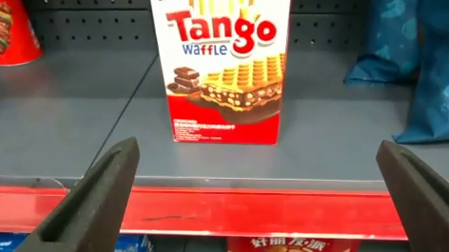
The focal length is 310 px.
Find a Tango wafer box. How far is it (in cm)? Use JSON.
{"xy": [222, 25], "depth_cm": 24.7}
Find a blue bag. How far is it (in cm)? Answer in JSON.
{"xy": [388, 60], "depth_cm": 38.1}
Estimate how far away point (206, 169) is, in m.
0.285
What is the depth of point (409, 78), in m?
0.389
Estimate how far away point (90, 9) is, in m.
0.476
